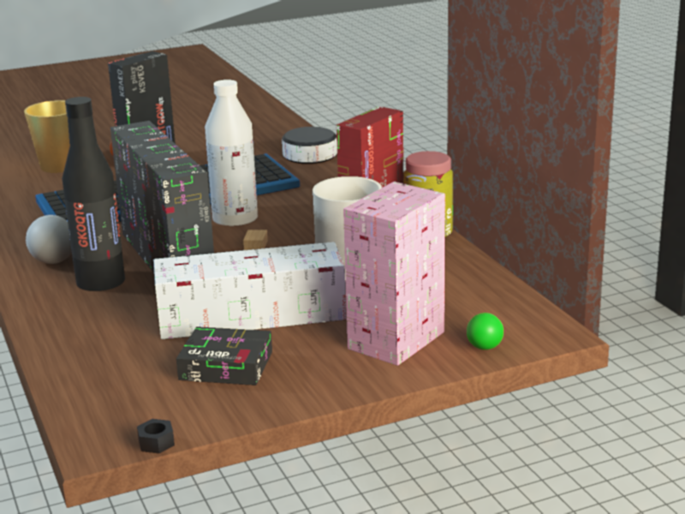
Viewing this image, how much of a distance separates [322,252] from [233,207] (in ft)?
0.930

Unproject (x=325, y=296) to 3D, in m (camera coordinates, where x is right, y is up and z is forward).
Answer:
(-0.019, -0.045, 1.351)

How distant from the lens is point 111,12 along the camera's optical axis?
5564 mm

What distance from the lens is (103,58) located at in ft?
8.065

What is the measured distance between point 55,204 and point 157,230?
0.302 m

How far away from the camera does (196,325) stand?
1.338 meters

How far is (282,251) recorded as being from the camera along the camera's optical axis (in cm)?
137.9

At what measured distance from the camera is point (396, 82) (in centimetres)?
508.6

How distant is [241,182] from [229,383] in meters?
0.433

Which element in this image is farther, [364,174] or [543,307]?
[364,174]

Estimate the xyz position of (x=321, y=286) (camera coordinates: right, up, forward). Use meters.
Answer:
(-0.024, -0.033, 1.345)

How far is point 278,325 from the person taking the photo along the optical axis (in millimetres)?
1356

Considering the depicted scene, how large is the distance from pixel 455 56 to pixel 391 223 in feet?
6.980

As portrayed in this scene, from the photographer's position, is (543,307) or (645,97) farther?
(645,97)

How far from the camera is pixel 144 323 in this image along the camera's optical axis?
54.16 inches

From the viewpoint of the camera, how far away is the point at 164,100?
5.996 feet
